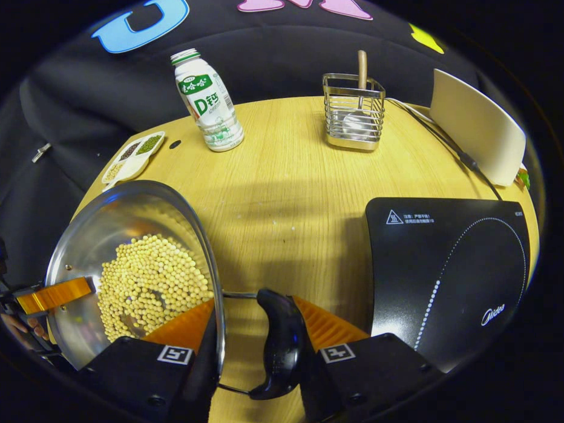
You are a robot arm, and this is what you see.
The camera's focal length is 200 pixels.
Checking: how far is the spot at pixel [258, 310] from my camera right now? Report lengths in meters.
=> approx. 0.145 m
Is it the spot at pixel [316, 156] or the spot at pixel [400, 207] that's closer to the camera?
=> the spot at pixel [400, 207]
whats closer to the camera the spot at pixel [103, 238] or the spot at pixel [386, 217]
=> the spot at pixel [386, 217]
